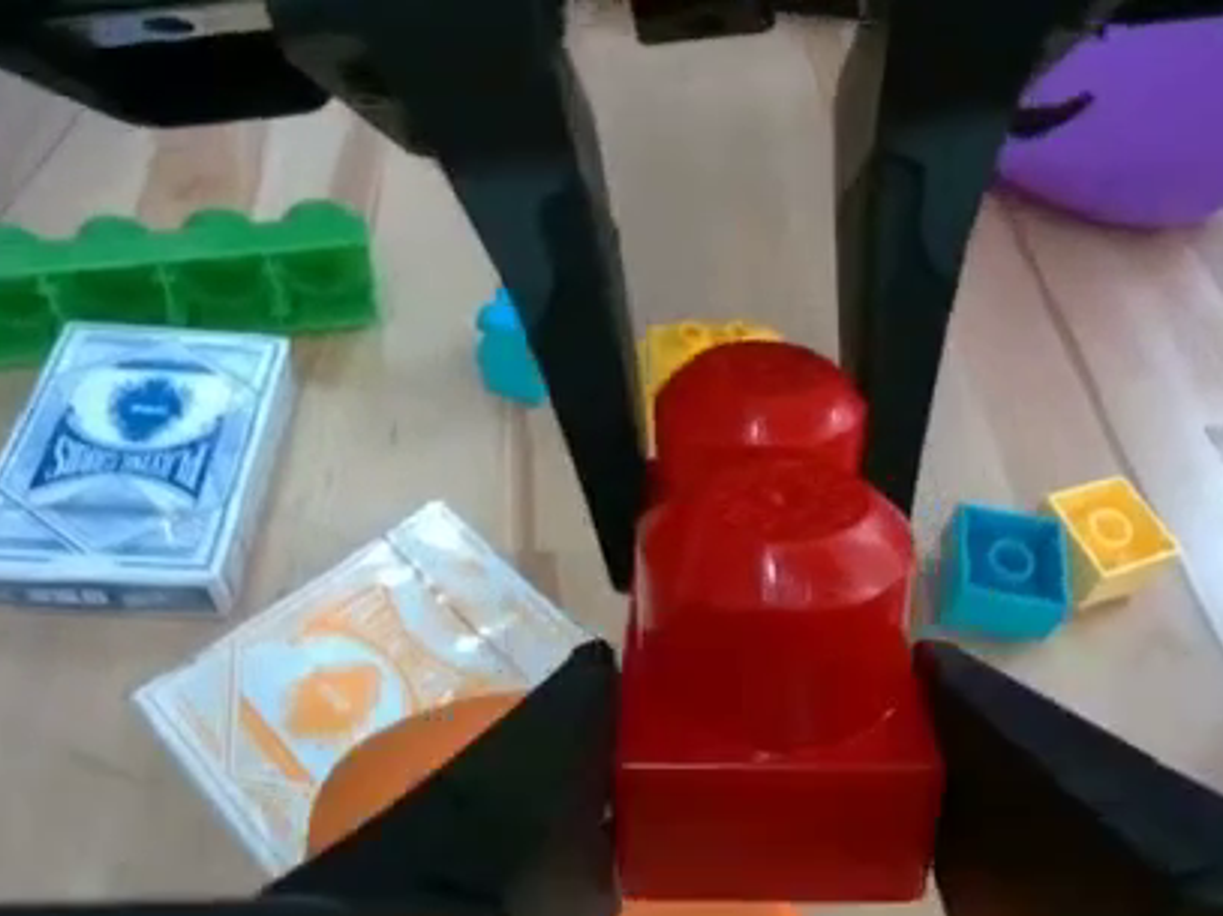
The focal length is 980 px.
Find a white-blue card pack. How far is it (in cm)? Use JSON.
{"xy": [124, 494], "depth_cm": 26.0}
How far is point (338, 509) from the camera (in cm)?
28.9
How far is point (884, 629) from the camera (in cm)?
9.2
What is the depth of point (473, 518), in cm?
29.5
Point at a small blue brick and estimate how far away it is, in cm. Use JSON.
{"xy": [1005, 545], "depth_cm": 28.7}
